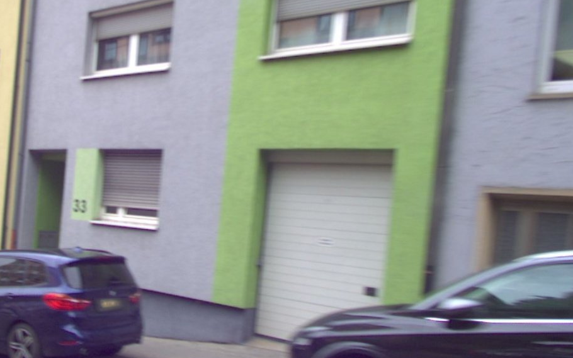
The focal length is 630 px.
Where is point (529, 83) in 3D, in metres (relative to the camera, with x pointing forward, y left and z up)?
(8.18, -2.72, 1.03)

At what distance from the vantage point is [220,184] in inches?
398

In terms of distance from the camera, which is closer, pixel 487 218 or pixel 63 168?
pixel 487 218

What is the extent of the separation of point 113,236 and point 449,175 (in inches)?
232

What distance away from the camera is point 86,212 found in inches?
456

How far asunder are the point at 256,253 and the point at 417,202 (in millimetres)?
2599

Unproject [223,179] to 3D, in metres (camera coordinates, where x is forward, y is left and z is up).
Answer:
(10.12, 1.01, 0.00)

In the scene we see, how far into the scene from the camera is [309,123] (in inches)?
373

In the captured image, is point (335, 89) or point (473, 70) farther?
point (335, 89)

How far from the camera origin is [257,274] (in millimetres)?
9951

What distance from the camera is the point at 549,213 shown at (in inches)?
322

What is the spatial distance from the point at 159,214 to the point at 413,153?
170 inches

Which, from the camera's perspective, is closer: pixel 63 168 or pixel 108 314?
pixel 108 314

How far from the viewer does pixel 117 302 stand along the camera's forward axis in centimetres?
811

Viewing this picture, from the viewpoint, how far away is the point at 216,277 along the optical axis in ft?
32.8

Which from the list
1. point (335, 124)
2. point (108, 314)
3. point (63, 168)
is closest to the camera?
point (108, 314)

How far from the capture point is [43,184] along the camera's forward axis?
510 inches

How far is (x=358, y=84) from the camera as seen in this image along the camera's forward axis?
9.12 m

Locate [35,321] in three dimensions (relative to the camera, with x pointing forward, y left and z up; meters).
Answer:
(7.52, 3.18, -1.77)

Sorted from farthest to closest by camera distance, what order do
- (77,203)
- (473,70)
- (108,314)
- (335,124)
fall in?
(77,203) → (335,124) → (473,70) → (108,314)

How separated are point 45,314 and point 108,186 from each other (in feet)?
14.5

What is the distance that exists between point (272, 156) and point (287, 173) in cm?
36

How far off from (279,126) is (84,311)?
3.98 meters
